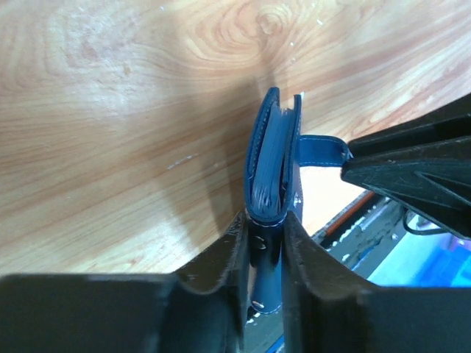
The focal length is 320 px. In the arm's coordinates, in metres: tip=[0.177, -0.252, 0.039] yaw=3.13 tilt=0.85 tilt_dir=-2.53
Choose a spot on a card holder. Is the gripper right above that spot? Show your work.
Card holder: at (283, 151)
Spot straight below the gripper: (221, 190)
Offset right in the picture ≈ 0.009 m
Offset up in the picture ≈ 0.030 m
Picture right, in the arm's axes = (cos(yaw), sin(yaw)) = (cos(3.13), sin(3.13)) = (-1.000, 0.012)
Picture up, in the arm's axes = (-sin(yaw), cos(yaw)) = (-0.012, -1.000)
Move = offset right × picture right + offset up × picture up = 0.009 × (-1.000, 0.012) + 0.030 × (-0.012, -1.000) = (-0.009, -0.030) m
Target = tip + move = (0.177, -0.252) + (-0.009, -0.030) = (0.168, -0.282) m
Length of the move = √((-0.009)² + (-0.030)²) = 0.031 m
Lined up (within 0.02 m)? 0.031 ≥ 0.02, so no
